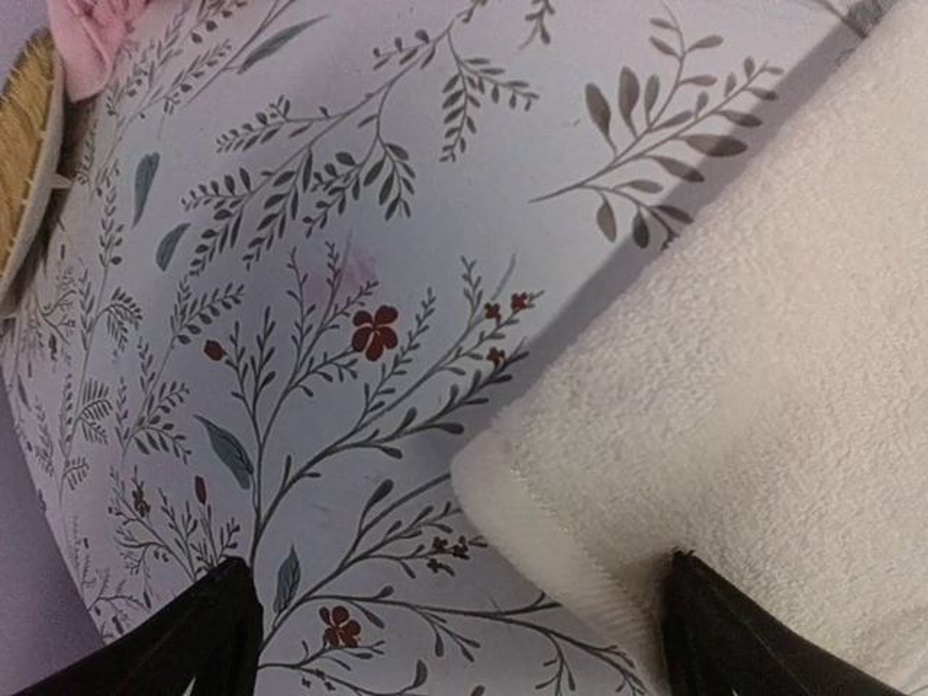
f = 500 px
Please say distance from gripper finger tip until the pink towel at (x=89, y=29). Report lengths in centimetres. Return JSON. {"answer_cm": 29.7}
